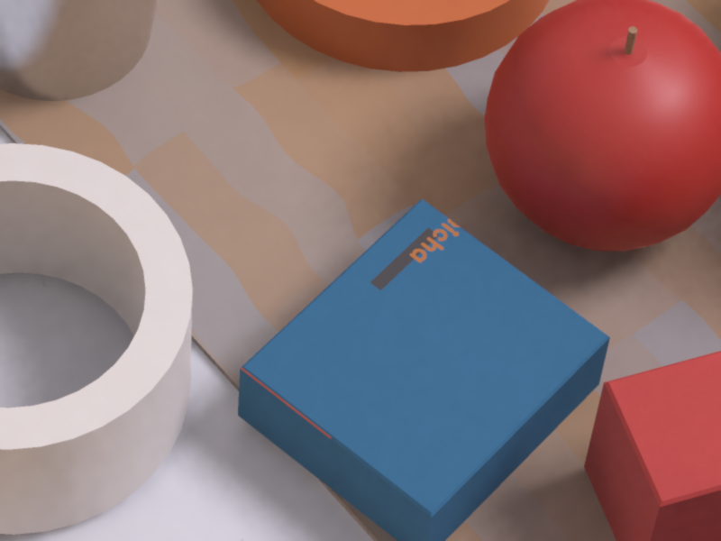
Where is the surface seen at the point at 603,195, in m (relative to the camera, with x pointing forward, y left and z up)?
(0.903, -0.070, 0.022)

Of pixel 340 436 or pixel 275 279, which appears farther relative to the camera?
pixel 275 279

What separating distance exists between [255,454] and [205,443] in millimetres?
15

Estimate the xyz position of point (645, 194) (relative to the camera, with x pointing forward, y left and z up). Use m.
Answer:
(0.903, -0.083, 0.022)

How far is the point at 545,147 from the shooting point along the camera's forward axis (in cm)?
90.4

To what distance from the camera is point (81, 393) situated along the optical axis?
85.6 cm

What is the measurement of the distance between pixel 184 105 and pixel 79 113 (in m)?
0.033

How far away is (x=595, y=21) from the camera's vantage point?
0.912 meters

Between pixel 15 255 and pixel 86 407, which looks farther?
pixel 15 255

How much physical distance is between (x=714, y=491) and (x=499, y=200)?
14.6cm

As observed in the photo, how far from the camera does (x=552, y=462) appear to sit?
35.77 inches

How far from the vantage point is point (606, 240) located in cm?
91.8

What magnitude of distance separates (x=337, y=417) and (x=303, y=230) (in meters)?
0.088

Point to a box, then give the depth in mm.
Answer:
[422,377], 889 mm

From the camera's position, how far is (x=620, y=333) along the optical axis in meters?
0.935

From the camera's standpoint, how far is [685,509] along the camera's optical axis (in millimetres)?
854

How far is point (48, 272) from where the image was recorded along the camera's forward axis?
933 millimetres
